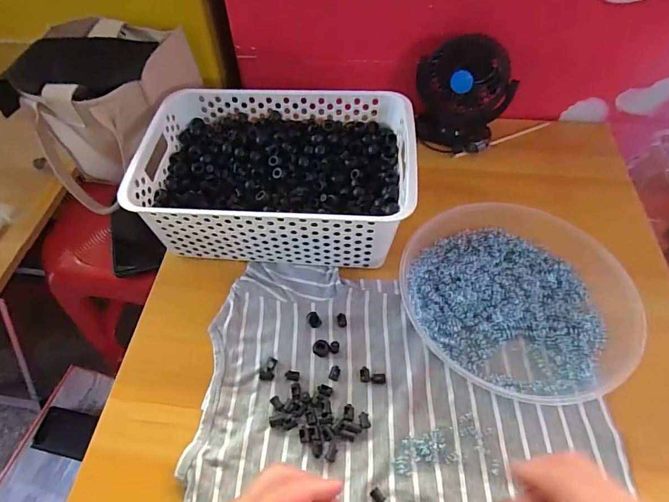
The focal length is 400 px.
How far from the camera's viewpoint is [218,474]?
1.189 ft

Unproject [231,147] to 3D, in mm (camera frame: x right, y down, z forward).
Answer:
(-132, -132, 504)

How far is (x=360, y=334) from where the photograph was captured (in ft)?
1.456

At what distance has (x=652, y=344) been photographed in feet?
1.522

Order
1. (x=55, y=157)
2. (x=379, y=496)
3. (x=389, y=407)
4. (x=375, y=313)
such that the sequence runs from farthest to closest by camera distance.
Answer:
(x=55, y=157)
(x=375, y=313)
(x=389, y=407)
(x=379, y=496)

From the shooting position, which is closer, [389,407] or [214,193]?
[389,407]

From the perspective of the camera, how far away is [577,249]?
1.547 ft

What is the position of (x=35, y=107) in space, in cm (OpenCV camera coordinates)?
(-39.3, -18.9, 49.5)

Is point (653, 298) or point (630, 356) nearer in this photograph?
point (630, 356)

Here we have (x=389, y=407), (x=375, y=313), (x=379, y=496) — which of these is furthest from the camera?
(x=375, y=313)

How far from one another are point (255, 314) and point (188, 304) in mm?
99

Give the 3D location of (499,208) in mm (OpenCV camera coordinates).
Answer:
(194, -51, 501)

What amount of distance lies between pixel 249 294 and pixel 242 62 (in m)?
0.390

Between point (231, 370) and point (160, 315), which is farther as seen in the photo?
point (160, 315)

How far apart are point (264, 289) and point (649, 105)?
61.2 cm

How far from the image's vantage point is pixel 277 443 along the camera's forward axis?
0.378m

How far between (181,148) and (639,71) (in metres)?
0.645

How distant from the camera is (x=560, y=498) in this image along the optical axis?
26.5 centimetres

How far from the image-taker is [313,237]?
429mm

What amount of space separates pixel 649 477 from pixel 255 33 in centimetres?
71.6

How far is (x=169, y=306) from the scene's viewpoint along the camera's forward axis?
472 mm

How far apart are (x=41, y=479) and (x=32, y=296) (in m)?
0.398

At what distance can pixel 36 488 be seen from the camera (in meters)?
0.658
